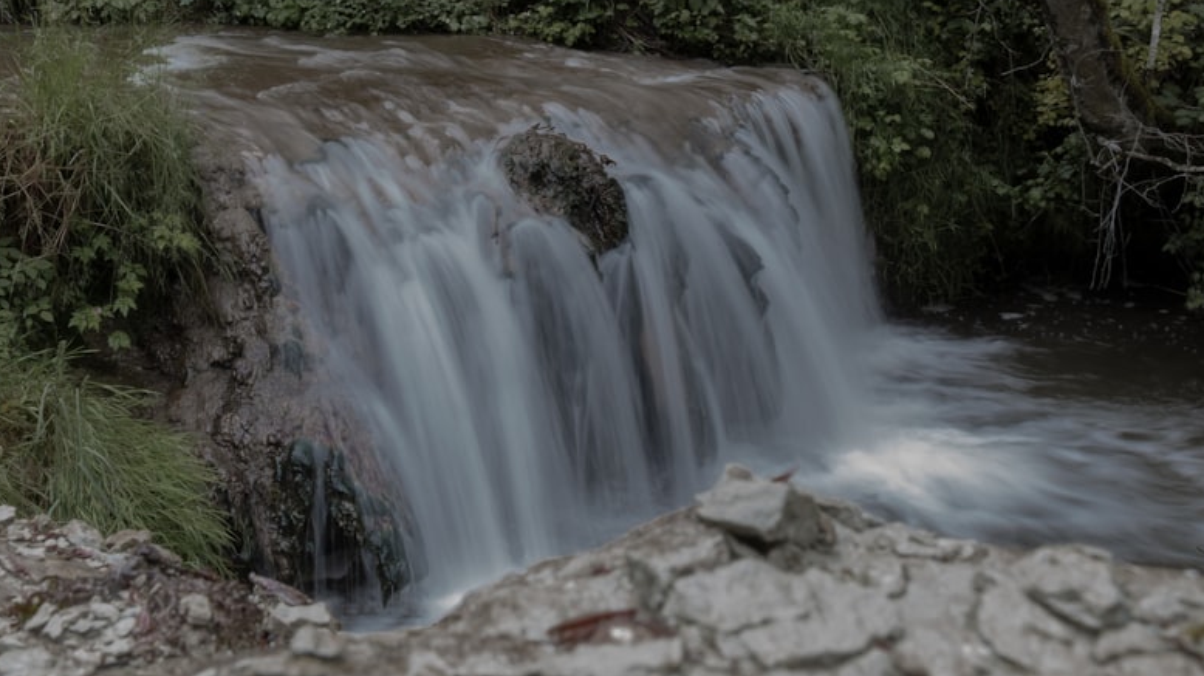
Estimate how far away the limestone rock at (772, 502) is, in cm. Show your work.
Edges: (695, 503), (832, 529)
True span ≈ 27.5 cm
Span in the image = √((832 - 695)² + (529 - 503)²) = 139 px
Focal length ≈ 1150 px
Distance = focal length · true span / span in the image = 1150 · 27.5 / 139 = 227.5 cm
